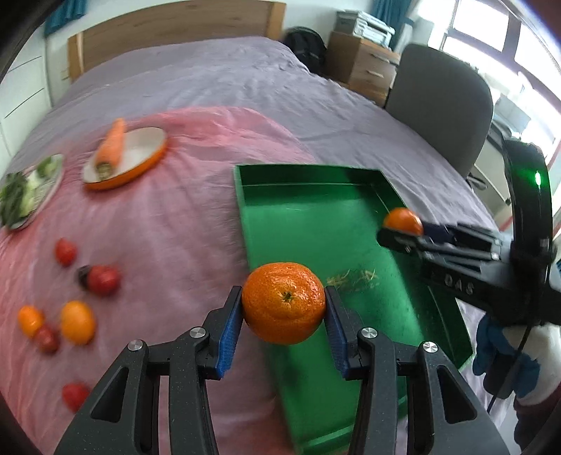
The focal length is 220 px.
Q1. In this image, which is closer: the pink cloth at (168, 224) or the green tray at (316, 217)?
(1) the green tray
(2) the pink cloth
A1. 2

Q2. To grasp the mandarin at (284, 302), what opening width is needed?
(1) 16.0 cm
(2) 4.1 cm
(3) 2.1 cm
(4) 8.1 cm
A2. 2

Q3. Between the carrot at (111, 145) and the purple sheet at (227, 83), what's closest to the camera?
(1) the purple sheet
(2) the carrot
A3. 2

Q4. What is the depth value of the orange-rimmed plate at (140, 168)?
(1) 142.8 cm
(2) 80.5 cm
(3) 25.6 cm
(4) 45.4 cm
A4. 3

